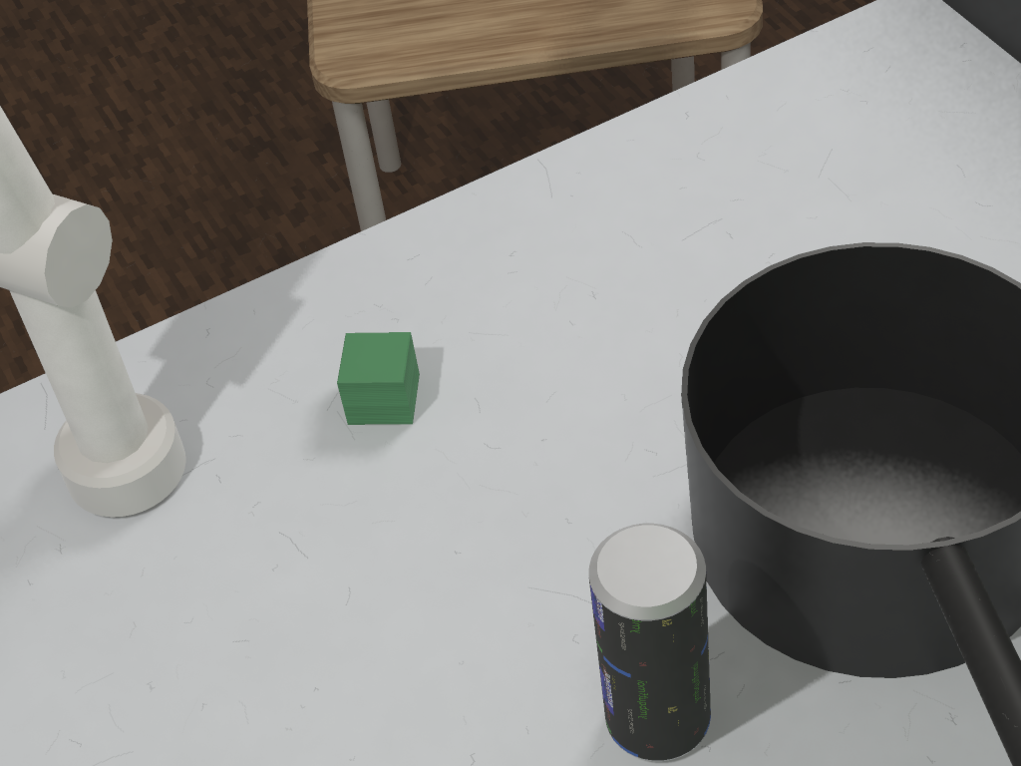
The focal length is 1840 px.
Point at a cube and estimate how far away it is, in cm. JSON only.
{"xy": [378, 378], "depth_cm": 104.6}
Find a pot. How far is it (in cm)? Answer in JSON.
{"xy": [866, 452], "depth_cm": 102.1}
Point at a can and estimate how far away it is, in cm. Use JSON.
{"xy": [652, 639], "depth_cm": 82.5}
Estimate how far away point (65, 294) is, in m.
0.916
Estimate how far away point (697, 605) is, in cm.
82.4
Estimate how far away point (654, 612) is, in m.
0.813
